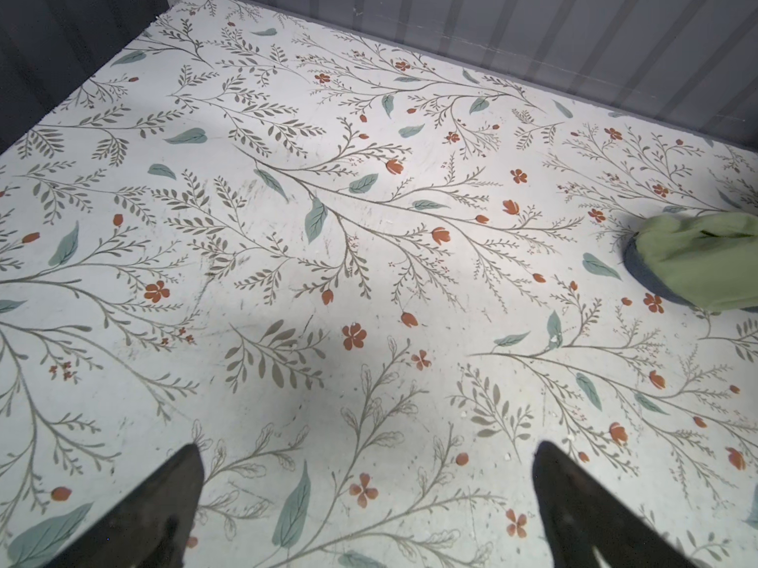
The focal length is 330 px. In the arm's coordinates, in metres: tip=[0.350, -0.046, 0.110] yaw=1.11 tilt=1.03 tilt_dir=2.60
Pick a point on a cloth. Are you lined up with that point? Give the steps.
Cloth: at (729, 261)
Where the gripper would land if lowered straight down: (341, 479)
Offset right in the picture ≈ 0.265 m
Offset up in the picture ≈ 0.118 m
Picture right, in the arm's axes = (cos(yaw), sin(yaw)) = (cos(1.11), sin(1.11)) = (0.445, 0.896)
Picture up, in the arm's axes = (-sin(yaw), cos(yaw)) = (-0.896, 0.445)
Move = offset right * picture right + offset up * picture up = 0.265 * (0.445, 0.896) + 0.118 * (-0.896, 0.445) = (0.012, 0.290) m
Goal = tip + move = (0.350, -0.046) + (0.012, 0.290) = (0.362, 0.244) m
Distance to move = sqrt(0.012^2 + 0.290^2) = 0.290 m
Lined up (within 0.02 m)? 0.290 >= 0.02, so no
